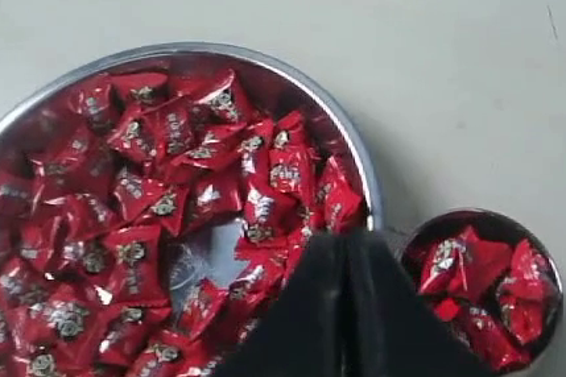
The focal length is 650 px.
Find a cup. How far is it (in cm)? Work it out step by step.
Location: (554, 281)
Edge pixels: (430, 221), (550, 341)
Span in pixels = sqrt((550 - 430)**2 + (341 - 221)**2) = 170 px
Real span ~ 6.3 cm
Depth = focal length * real span / span in pixels = 650 * 6.3 / 170 = 24.1 cm
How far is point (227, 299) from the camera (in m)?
0.32
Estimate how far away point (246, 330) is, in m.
0.31
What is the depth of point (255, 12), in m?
0.44
